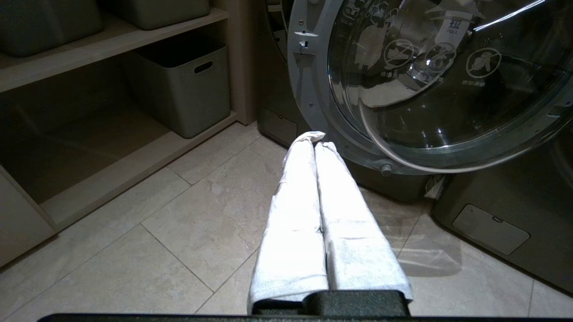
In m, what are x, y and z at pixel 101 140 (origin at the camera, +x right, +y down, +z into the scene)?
(-0.702, -0.090, 1.132)

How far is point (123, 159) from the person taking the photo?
1.06 meters

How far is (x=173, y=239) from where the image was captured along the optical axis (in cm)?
89.9

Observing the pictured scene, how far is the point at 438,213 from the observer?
0.94m

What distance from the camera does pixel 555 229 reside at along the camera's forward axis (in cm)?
72.3

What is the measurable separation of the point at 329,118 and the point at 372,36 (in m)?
0.17

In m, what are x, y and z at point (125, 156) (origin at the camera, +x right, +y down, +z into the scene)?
(-0.580, -0.027, 1.072)

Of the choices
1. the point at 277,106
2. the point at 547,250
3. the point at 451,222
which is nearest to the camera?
the point at 547,250

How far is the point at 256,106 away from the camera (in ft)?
4.04

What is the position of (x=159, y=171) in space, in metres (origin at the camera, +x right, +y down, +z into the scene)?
(-0.463, 0.029, 1.090)

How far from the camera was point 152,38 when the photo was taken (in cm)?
84.5

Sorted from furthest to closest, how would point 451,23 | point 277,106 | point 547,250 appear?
point 277,106
point 547,250
point 451,23

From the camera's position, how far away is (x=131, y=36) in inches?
32.67

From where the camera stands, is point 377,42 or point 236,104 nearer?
point 377,42

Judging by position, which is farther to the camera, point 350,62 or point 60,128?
point 60,128

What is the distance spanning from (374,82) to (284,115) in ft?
1.80

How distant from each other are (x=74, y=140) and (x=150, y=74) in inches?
16.52

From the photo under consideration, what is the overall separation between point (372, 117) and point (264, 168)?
1.979 feet

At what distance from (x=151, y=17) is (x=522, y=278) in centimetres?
128.7

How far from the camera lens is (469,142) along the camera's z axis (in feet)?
1.96

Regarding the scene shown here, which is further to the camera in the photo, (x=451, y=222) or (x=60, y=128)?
(x=60, y=128)

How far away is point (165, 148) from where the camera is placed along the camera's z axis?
1.12 meters

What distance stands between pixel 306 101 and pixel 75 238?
2.672 feet
